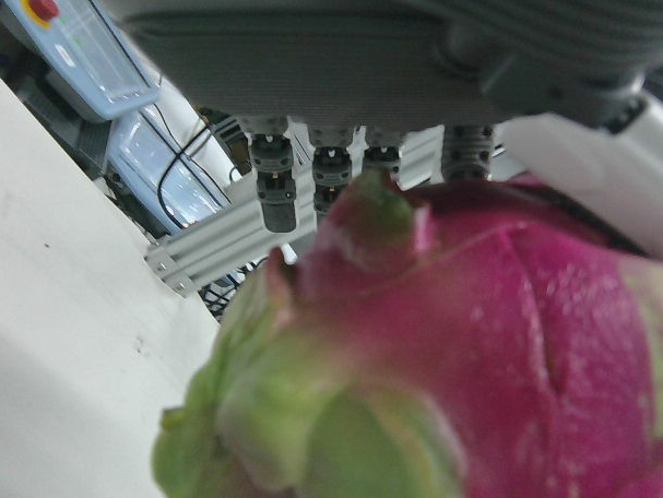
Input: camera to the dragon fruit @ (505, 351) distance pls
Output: 8 cm.
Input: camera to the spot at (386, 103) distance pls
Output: 9 cm.
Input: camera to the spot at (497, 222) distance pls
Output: 9 cm.
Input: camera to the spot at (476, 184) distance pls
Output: 10 cm.
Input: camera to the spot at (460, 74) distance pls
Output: 8 cm.
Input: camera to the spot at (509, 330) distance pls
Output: 8 cm.
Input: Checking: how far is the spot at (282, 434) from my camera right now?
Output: 8 cm.
